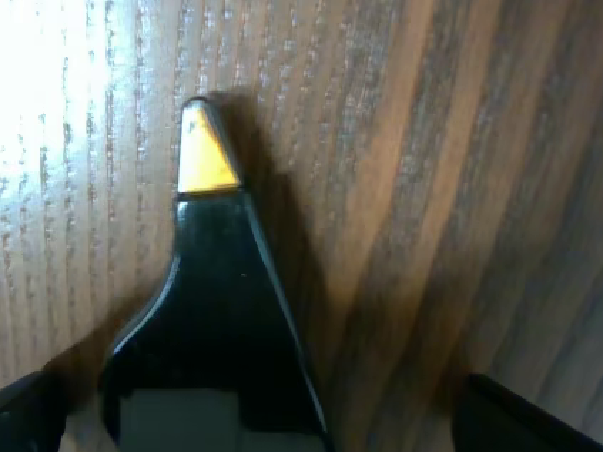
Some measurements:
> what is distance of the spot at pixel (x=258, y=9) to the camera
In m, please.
Maybe 0.069 m.
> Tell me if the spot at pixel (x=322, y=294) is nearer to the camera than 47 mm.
no
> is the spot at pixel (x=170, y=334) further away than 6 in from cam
no
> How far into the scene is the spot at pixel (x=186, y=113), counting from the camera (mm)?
I'd say 65 mm.
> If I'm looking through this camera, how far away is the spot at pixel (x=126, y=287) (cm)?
The spot at pixel (x=126, y=287) sits about 8.4 cm away.
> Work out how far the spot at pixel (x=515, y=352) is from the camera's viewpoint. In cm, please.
It's about 9.6 cm away.
